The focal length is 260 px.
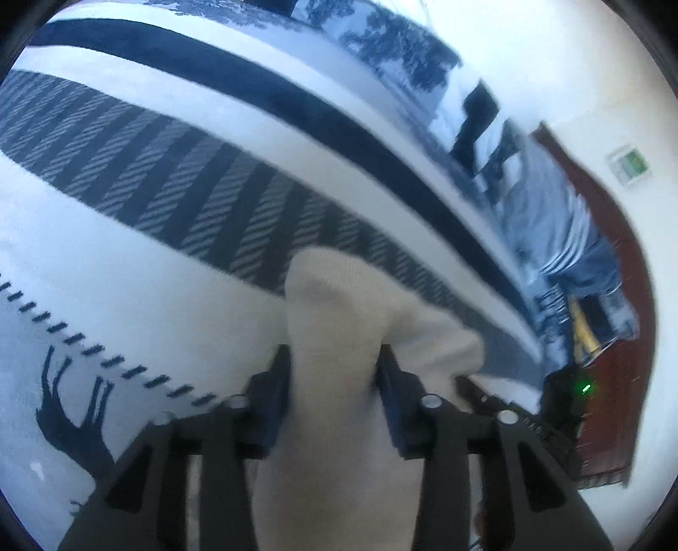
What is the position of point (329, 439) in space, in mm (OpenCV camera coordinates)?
(-2, 70, 103)

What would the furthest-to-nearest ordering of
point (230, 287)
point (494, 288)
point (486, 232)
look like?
point (486, 232), point (494, 288), point (230, 287)

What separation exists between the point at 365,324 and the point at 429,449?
0.069m

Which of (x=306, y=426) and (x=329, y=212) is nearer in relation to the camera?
(x=306, y=426)

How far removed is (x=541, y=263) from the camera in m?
0.583

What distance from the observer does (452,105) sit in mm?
472

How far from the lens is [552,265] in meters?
0.554

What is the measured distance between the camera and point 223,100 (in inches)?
6.83

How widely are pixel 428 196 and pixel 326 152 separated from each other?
0.589 ft

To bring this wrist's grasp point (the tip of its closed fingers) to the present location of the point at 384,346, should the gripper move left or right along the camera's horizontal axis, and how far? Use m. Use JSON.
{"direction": "right", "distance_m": 0.024}

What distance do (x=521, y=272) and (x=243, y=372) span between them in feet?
2.649

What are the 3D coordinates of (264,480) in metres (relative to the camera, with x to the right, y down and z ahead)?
(-0.032, 0.090, 0.091)

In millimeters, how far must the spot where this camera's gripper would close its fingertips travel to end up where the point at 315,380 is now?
25

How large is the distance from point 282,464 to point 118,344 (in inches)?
3.84

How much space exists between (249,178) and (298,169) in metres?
0.047

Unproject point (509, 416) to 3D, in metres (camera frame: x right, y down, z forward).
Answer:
(0.059, 0.044, 0.065)

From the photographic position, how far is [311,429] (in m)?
0.102

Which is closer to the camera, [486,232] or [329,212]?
[329,212]

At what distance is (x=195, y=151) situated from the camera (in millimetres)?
148

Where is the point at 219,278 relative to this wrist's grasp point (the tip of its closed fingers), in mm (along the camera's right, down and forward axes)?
(-65, -38, 7)

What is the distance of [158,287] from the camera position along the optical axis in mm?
114

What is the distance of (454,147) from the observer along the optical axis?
0.528 meters

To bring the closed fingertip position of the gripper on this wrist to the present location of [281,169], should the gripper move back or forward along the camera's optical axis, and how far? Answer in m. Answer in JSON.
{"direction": "forward", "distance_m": 0.060}

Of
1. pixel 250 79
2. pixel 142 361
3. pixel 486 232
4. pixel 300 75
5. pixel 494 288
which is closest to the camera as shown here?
pixel 142 361

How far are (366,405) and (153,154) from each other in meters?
0.200

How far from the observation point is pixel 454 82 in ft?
1.435

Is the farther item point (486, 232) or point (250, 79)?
point (486, 232)
